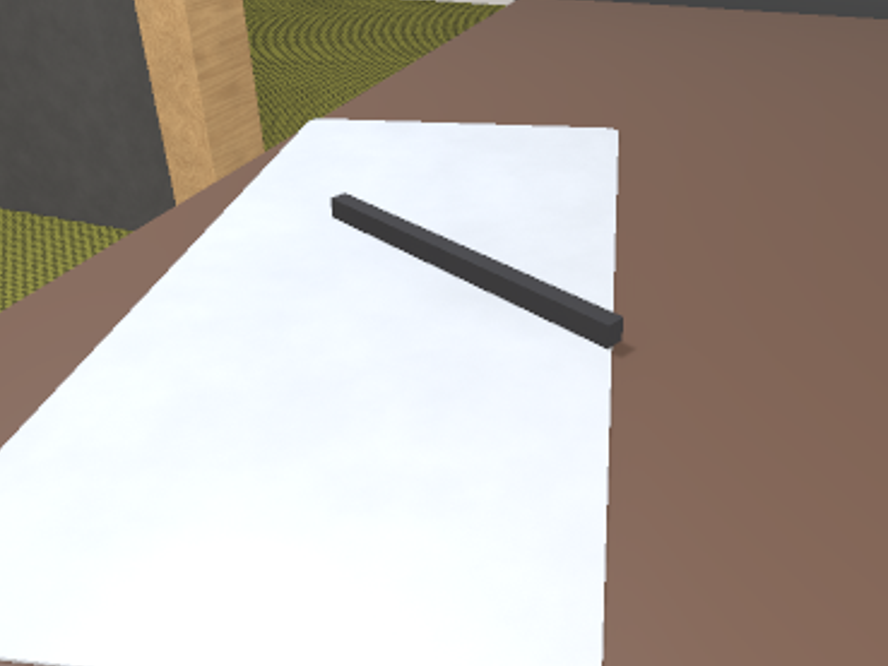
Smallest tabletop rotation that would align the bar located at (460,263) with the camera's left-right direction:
48°
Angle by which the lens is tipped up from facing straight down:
58°
